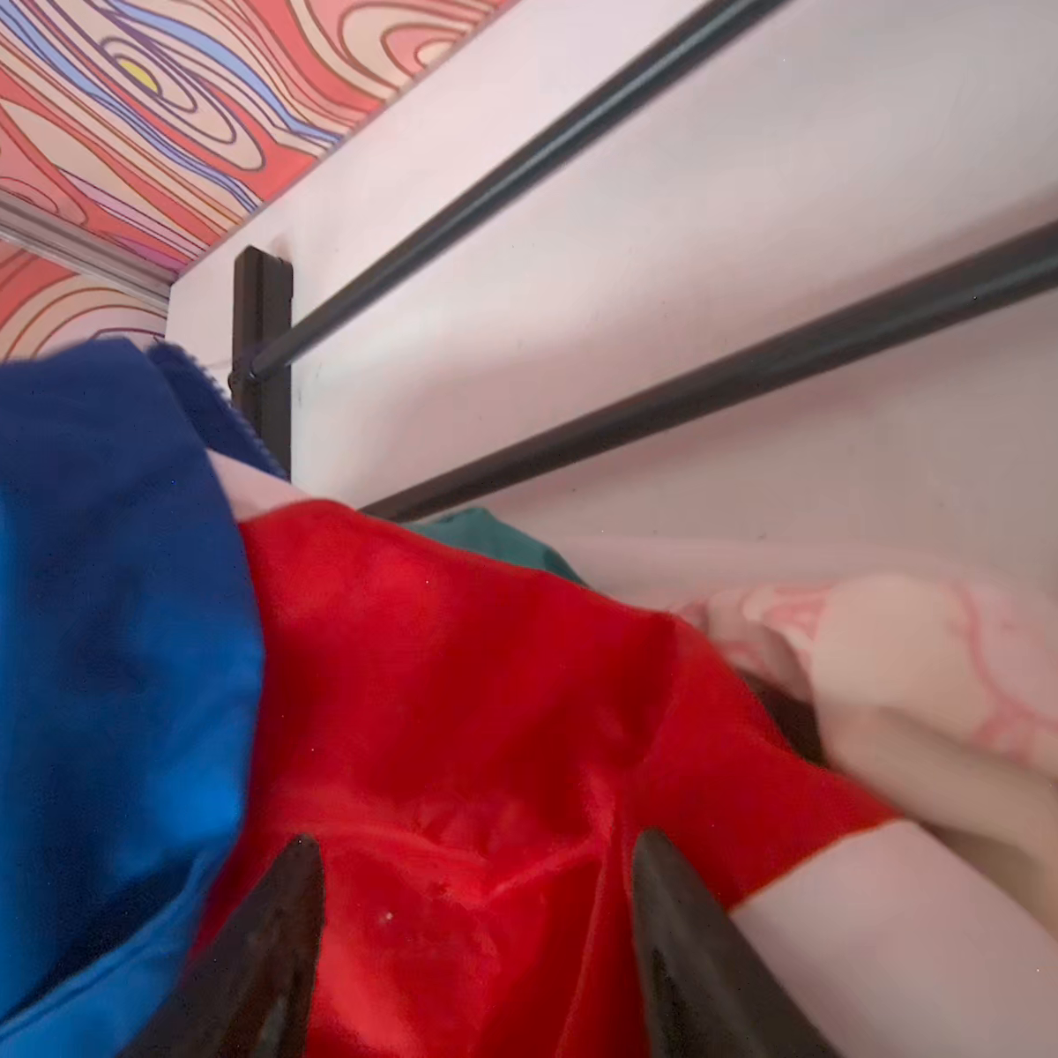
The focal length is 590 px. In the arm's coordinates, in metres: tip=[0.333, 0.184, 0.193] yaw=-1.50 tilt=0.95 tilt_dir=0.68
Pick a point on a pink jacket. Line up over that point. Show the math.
Pink jacket: at (945, 678)
Going straight down, the gripper lands at: (578, 836)
Error right in the image ≈ 0.062 m
Error up in the image ≈ 0.028 m
Image right, in the arm's axes = (cos(yaw), sin(yaw)) = (cos(-1.50), sin(-1.50)) = (0.071, -0.997)
Image up, in the arm's axes = (-sin(yaw), cos(yaw)) = (0.997, 0.071)
Move = error right * image right + error up * image up = 0.062 * (0.071, -0.997) + 0.028 * (0.997, 0.071) = (0.032, -0.060) m
New position = tip + move = (0.333, 0.184) + (0.032, -0.060) = (0.365, 0.124) m
Distance to move = sqrt(0.032^2 + (-0.060)^2) = 0.068 m
Lined up before moving (within 0.02 m)? 0.068 >= 0.02, so no
